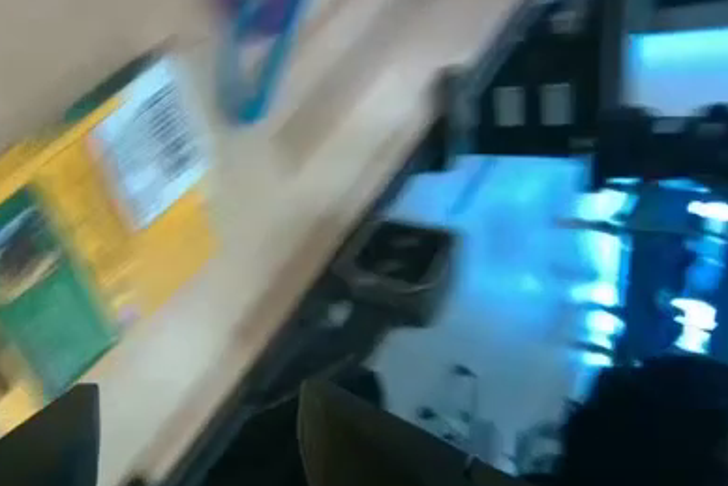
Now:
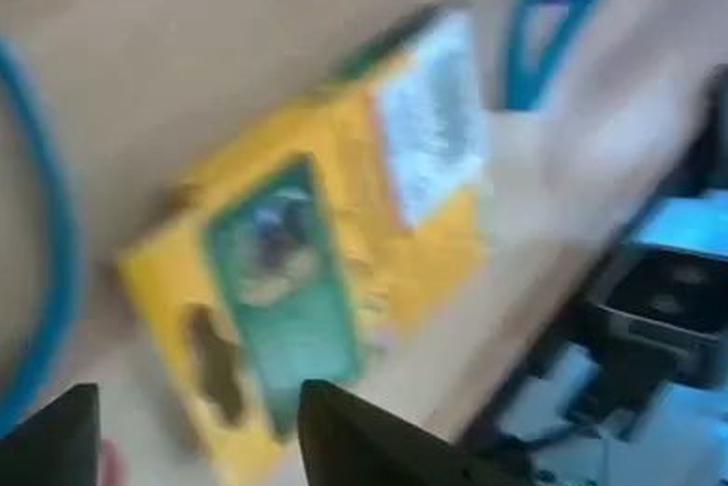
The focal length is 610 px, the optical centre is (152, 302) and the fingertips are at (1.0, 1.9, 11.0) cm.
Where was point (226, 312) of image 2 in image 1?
out of view
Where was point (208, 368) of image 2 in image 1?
out of view
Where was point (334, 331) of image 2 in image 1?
[82, 313]
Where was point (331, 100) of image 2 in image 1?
[52, 140]
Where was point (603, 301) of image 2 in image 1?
[345, 270]
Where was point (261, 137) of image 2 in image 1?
out of view
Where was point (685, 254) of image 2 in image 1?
[406, 226]
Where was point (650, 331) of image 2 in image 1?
[378, 288]
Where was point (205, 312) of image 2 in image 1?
out of view
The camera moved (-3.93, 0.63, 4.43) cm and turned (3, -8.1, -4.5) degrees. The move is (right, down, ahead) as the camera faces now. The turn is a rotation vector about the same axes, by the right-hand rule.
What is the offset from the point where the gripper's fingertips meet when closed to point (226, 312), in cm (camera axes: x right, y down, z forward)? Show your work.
Match in image 1: out of view, so can't triangulate
Depth ≈ 12.8 cm
Right of the camera = (x - centre x) × depth / focal length = (226 - 152) × 12.8 / 610 = 1.6 cm
Down from the camera = (y - centre y) × depth / focal length = (312 - 302) × 12.8 / 610 = 0.2 cm
Offset = (right, down, depth) - fingertips = (1.6, 0.2, 12.8) - (1.0, 1.9, 11.0) = (0.6, -1.7, 1.8) cm
Between the fingers? no
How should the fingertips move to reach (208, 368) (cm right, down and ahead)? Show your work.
Match in image 1: out of view, so can't triangulate
Depth ≈ 12.9 cm
Right of the camera = (x - centre x) × depth / focal length = (208 - 152) × 12.9 / 610 = 1.2 cm
Down from the camera = (y - centre y) × depth / focal length = (368 - 302) × 12.9 / 610 = 1.4 cm
Offset = (right, down, depth) - fingertips = (1.2, 1.4, 12.9) - (1.0, 1.9, 11.0) = (0.2, -0.5, 1.9) cm
Between the fingers? no
